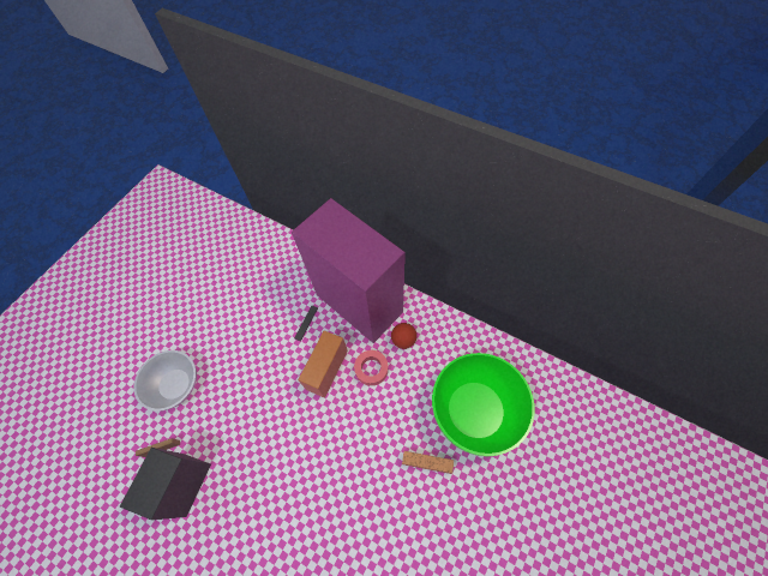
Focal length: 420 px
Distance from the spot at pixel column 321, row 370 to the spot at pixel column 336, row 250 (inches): 7.3
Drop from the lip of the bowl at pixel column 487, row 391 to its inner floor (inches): 2.3
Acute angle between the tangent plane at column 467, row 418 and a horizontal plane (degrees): 0
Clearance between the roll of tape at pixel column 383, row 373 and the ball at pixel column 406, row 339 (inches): 1.0
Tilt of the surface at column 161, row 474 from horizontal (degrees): 0
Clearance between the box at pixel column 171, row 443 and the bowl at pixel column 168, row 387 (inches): 1.7
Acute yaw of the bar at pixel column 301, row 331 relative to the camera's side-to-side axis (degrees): 68
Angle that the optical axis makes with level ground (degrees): 63
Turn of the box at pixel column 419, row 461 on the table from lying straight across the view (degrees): 10
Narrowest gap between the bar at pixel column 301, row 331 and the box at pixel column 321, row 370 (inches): 1.9
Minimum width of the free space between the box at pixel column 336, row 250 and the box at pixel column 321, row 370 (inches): 1.5
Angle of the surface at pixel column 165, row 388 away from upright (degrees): 88
